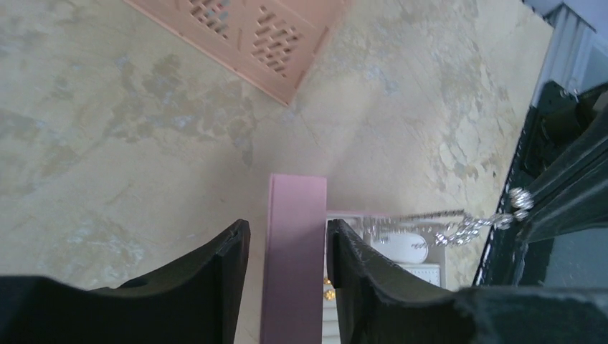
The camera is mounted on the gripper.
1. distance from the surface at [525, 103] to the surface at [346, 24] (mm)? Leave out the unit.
358
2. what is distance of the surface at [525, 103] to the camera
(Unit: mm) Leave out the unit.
552
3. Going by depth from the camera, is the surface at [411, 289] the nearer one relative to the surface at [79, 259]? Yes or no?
Yes
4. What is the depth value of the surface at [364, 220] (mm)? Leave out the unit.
334
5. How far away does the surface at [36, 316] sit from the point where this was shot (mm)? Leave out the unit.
35
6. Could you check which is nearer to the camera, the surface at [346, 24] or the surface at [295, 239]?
surface at [295, 239]
